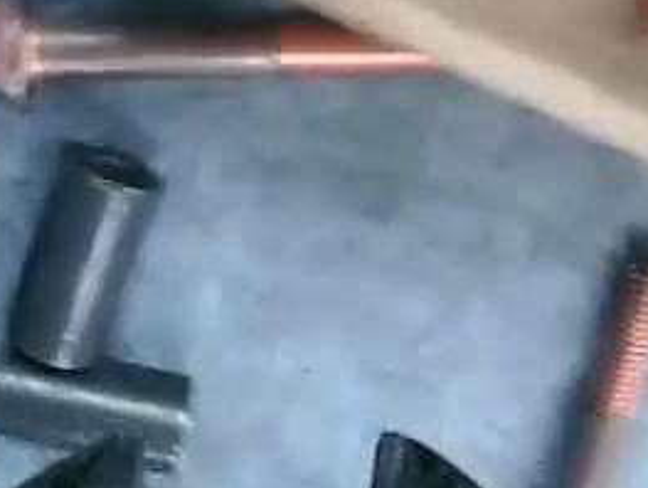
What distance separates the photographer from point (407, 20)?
129 millimetres

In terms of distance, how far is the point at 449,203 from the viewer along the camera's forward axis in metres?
0.193

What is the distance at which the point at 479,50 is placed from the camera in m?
0.131

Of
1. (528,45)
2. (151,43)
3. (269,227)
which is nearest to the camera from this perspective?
(528,45)

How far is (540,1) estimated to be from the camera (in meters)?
0.180

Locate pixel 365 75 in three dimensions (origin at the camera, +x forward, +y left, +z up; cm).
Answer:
(18.4, -0.7, 2.8)

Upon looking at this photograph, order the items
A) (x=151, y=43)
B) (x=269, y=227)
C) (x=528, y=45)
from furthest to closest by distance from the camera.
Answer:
(x=269, y=227) > (x=151, y=43) > (x=528, y=45)

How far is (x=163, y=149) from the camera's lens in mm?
186

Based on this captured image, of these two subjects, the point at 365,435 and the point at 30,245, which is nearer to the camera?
the point at 30,245

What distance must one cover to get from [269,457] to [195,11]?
0.276 ft

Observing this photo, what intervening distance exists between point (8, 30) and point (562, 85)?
8.3 cm

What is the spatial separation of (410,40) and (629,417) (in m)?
0.101

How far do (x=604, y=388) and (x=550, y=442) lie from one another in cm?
1.7

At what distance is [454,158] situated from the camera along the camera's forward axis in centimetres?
19.0

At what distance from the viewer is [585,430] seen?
0.685 ft

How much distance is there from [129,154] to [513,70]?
0.077 meters

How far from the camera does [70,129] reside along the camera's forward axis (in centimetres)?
18.3

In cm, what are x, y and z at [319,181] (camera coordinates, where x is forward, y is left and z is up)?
(19.0, 0.1, 1.1)

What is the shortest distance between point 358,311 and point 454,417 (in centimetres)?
2.8

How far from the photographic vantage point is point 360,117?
0.186 metres

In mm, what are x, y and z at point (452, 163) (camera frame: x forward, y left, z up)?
(190, -21, 13)

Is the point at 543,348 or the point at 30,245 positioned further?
the point at 543,348

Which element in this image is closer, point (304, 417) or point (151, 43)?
point (151, 43)
